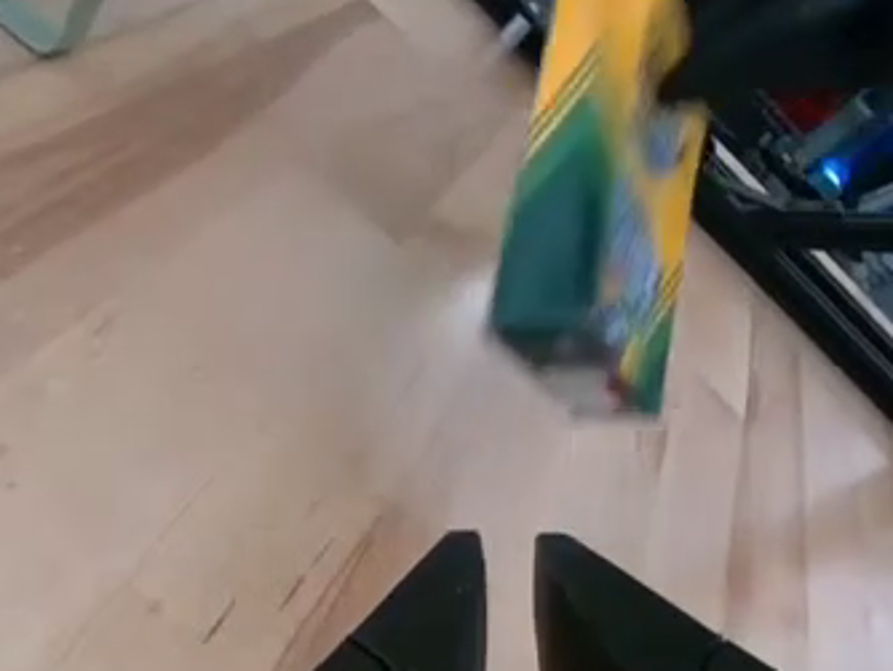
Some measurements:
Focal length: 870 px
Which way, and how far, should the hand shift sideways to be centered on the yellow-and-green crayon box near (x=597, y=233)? Right: 2.8 cm
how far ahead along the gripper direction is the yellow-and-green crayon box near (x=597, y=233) Roughly 11.3 cm
